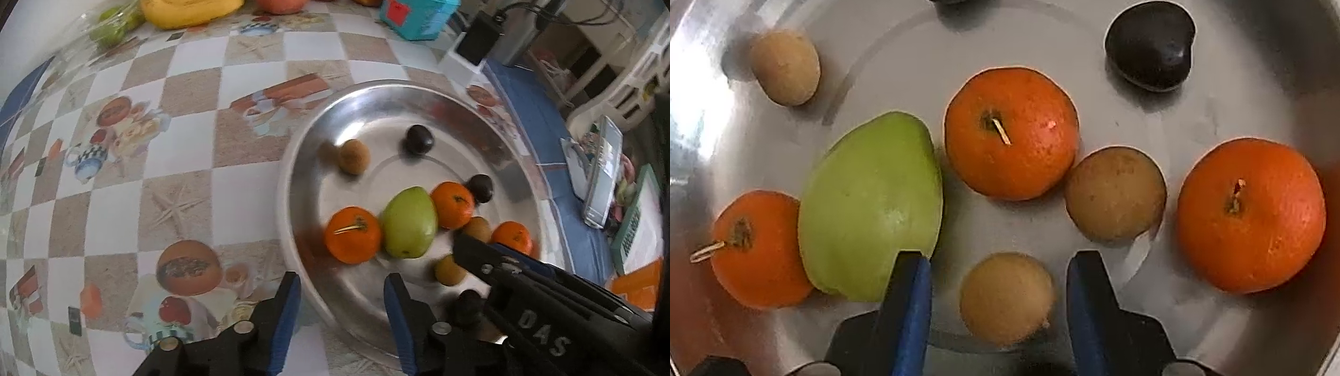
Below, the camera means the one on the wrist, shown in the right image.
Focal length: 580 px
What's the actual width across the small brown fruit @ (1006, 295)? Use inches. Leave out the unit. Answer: 0.9
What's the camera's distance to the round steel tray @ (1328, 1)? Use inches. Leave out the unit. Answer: 5.5
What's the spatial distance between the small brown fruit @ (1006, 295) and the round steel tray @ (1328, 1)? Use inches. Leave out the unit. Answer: 4.6
